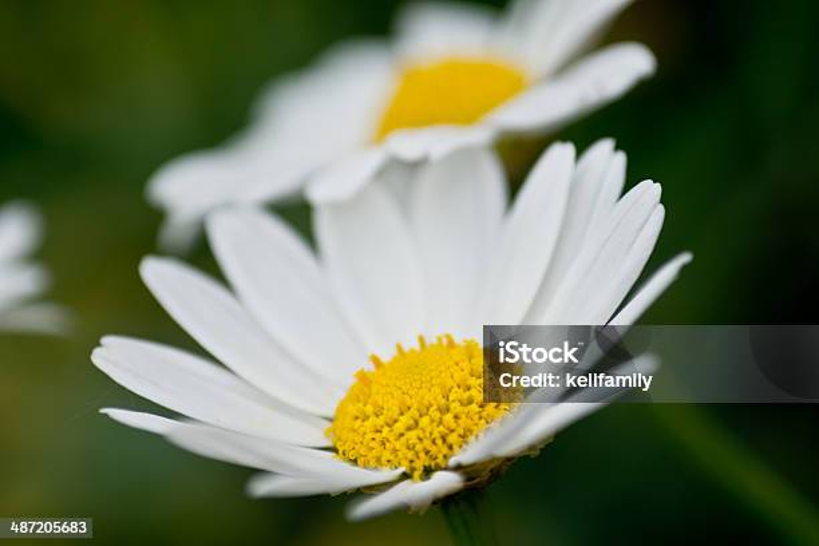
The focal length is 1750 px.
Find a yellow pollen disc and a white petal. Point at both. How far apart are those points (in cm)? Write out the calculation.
Yellow pollen disc: pixel (415, 408), depth: about 13.3 cm
White petal: pixel (246, 447), depth: about 11.5 cm
Offset in the image plane: about 1.1 cm
Depth offset = 13.3 - 11.5 = 1.8 cm
Total distance = sqrt(offset in the image plane^2 + depth offset^2) = sqrt(1.1^2 + 1.8^2) = 2.1 cm
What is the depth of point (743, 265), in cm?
18.0
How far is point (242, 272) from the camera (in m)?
0.155
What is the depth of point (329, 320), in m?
0.153
